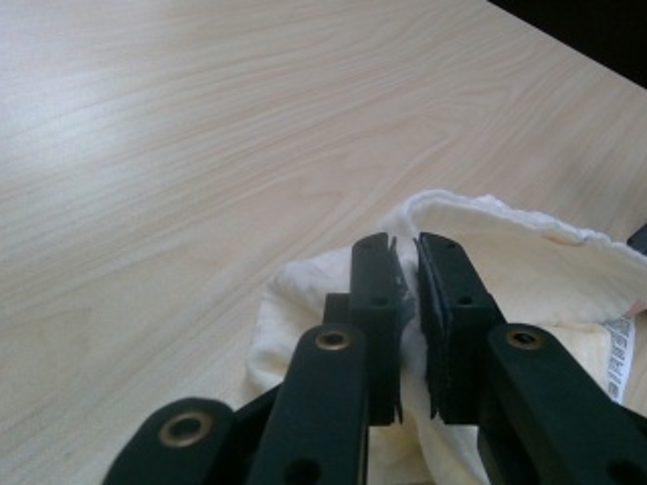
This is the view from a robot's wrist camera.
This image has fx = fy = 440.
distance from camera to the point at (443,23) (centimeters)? roughly 45.0 centimeters
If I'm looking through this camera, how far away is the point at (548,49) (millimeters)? roughly 472 millimeters
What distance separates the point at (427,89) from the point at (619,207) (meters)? roughly 0.170 meters
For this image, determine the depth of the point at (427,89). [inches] roughly 13.7 inches
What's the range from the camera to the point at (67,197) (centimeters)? roughly 20.9 centimeters
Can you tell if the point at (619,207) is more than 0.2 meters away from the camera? yes
